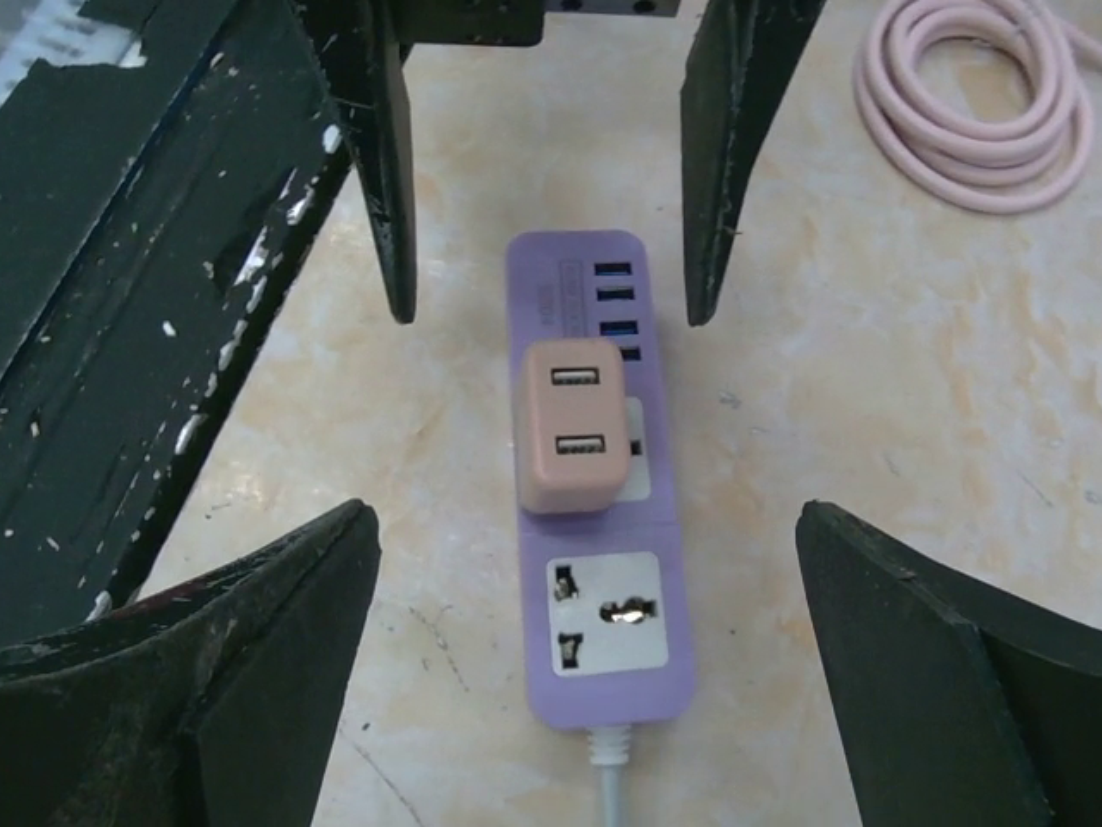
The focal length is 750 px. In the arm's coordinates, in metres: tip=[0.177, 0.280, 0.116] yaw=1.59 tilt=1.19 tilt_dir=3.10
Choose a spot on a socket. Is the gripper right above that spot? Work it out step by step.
Socket: pixel (608, 667)
Where the gripper would land: (560, 567)
Gap right in the picture ≈ 0.014 m
Gap up in the picture ≈ -0.028 m
Picture right, in the arm's axes = (cos(yaw), sin(yaw)) = (cos(1.59), sin(1.59)) = (-0.019, 1.000)
Picture up, in the arm's axes = (-sin(yaw), cos(yaw)) = (-1.000, -0.019)
Move = gap right × picture right + gap up × picture up = 0.014 × (-0.019, 1.000) + (-0.028) × (-1.000, -0.019) = (0.028, 0.015) m
Goal = tip + move = (0.177, 0.280) + (0.028, 0.015) = (0.205, 0.295) m
Length of the move = √(0.028² + 0.015²) = 0.032 m
Lined up (within 0.02 m)? 0.032 ≥ 0.02, so no
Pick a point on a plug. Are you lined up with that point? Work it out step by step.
Plug: pixel (572, 443)
Where the gripper would land: (560, 567)
Gap right in the picture ≈ -0.002 m
Gap up in the picture ≈ 0.025 m
Picture right, in the arm's axes = (cos(yaw), sin(yaw)) = (cos(1.59), sin(1.59)) = (-0.019, 1.000)
Picture up, in the arm's axes = (-sin(yaw), cos(yaw)) = (-1.000, -0.019)
Move = gap right × picture right + gap up × picture up = -0.002 × (-0.019, 1.000) + 0.025 × (-1.000, -0.019) = (-0.025, -0.002) m
Goal = tip + move = (0.177, 0.280) + (-0.025, -0.002) = (0.152, 0.278) m
Length of the move = √((-0.025)² + (-0.002)²) = 0.025 m
Lined up (within 0.02 m)? 0.025 ≥ 0.02, so no
